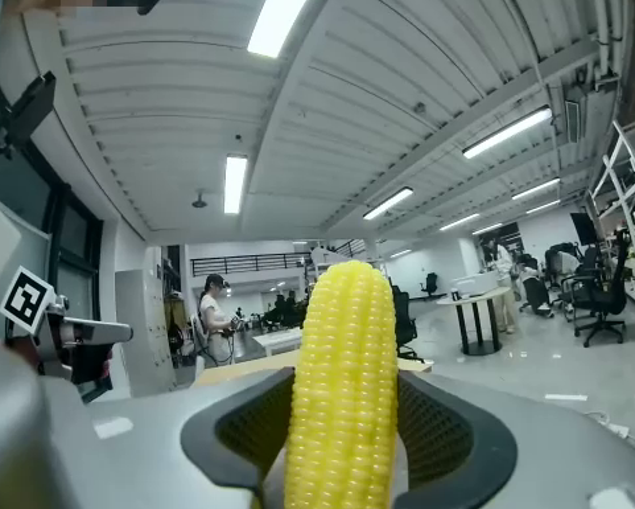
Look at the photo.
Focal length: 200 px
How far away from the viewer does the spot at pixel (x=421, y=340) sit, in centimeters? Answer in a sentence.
The estimated depth of the spot at pixel (x=421, y=340) from the camera is 299.2 centimeters.
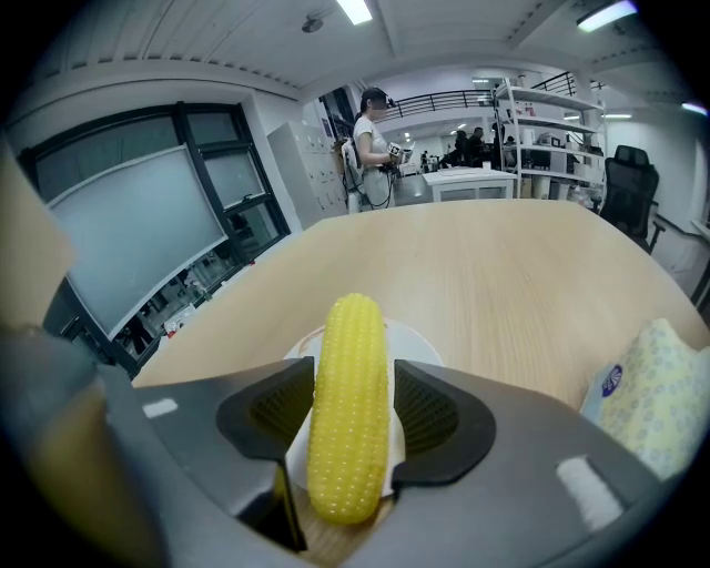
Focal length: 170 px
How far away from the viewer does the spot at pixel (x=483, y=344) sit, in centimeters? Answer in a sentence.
The estimated depth of the spot at pixel (x=483, y=344) from the camera is 12.4 centimeters.
